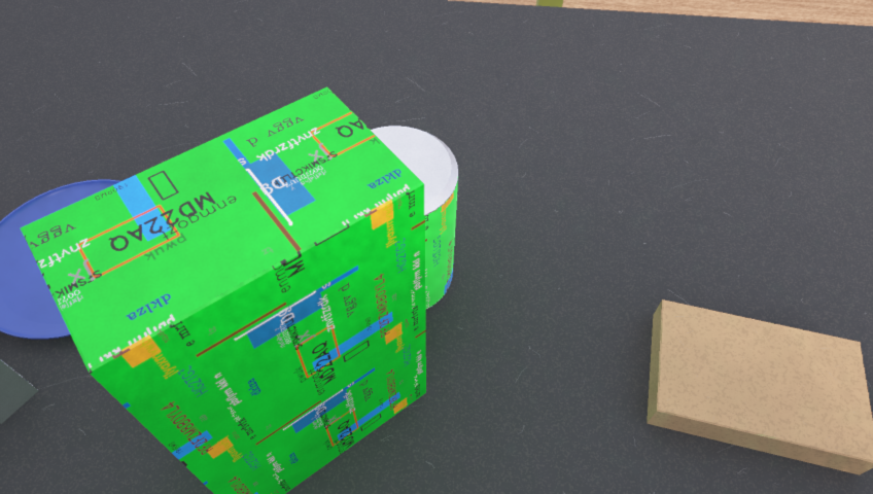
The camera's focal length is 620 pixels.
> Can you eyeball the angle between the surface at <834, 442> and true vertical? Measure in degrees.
90 deg
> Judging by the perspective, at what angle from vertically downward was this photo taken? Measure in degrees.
36 deg
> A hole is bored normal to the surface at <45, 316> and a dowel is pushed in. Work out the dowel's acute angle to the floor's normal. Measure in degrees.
0 deg
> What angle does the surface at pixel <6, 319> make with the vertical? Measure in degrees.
70 deg
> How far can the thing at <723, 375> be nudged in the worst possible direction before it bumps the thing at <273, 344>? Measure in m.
0.136 meters
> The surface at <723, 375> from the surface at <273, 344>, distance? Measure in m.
0.275 meters
